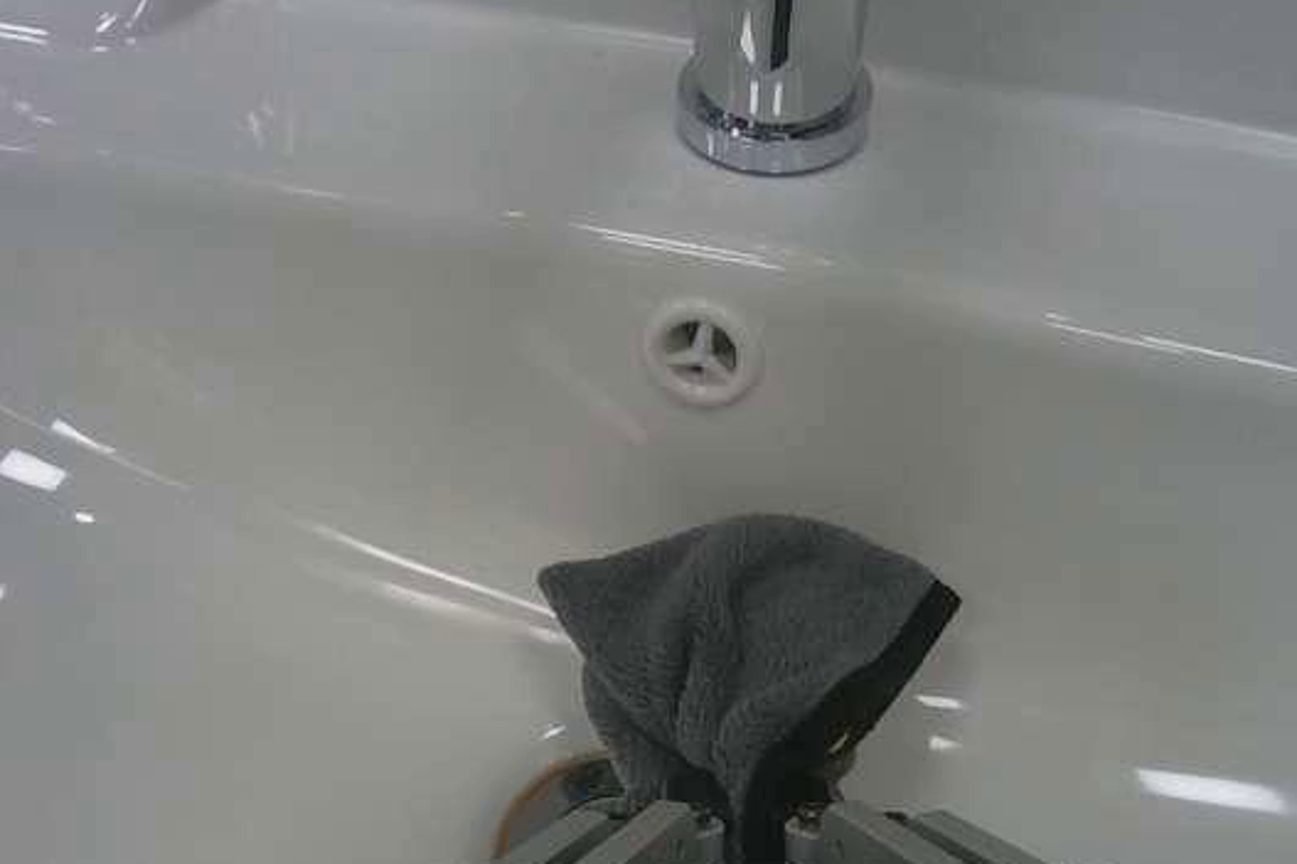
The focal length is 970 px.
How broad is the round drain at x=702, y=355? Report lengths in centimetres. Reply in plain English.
The width of the round drain at x=702, y=355 is 2.7 cm.
